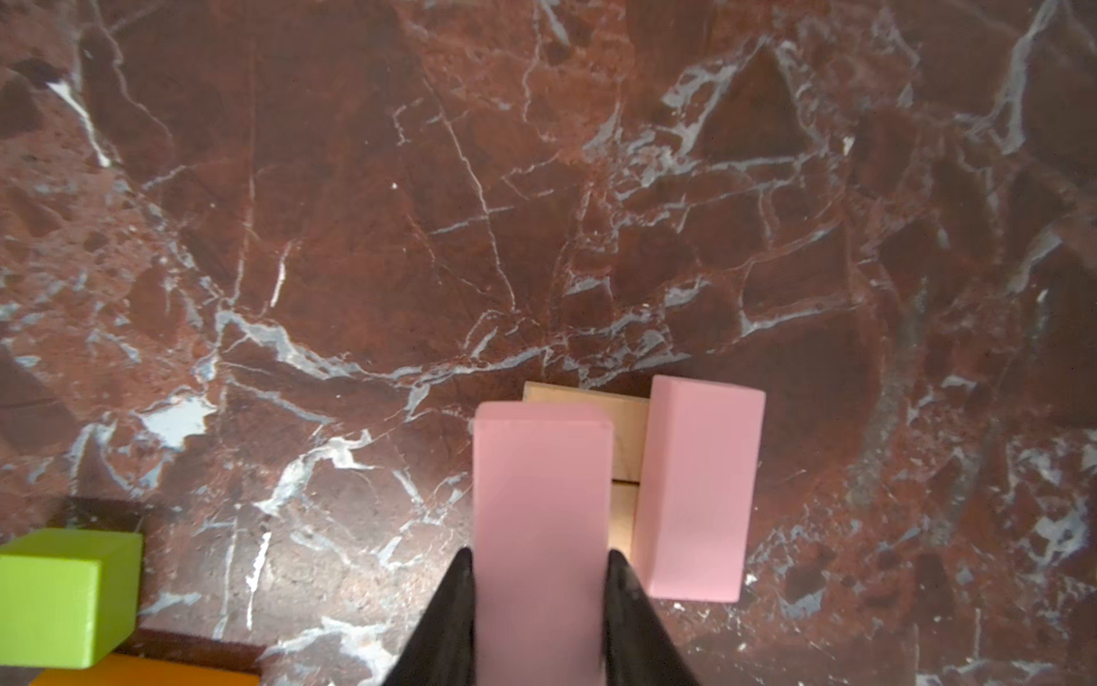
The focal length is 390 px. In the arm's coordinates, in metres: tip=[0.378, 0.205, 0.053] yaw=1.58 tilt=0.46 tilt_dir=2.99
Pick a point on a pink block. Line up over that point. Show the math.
Pink block: pixel (541, 505)
Spot straight below the gripper: (530, 567)
Gap right in the picture ≈ 0.002 m
Gap up in the picture ≈ 0.019 m
Picture right, in the arm's axes = (cos(yaw), sin(yaw)) = (cos(1.58), sin(1.58)) = (-0.009, 1.000)
Picture up, in the arm's axes = (-sin(yaw), cos(yaw)) = (-1.000, -0.009)
Move = gap right × picture right + gap up × picture up = 0.002 × (-0.009, 1.000) + 0.019 × (-1.000, -0.009) = (-0.019, 0.002) m
Goal = tip + move = (0.378, 0.205) + (-0.019, 0.002) = (0.359, 0.207) m
Distance to move = √((-0.019)² + 0.002²) = 0.019 m
Lined up already (within 0.02 m)? 0.019 < 0.02, so yes
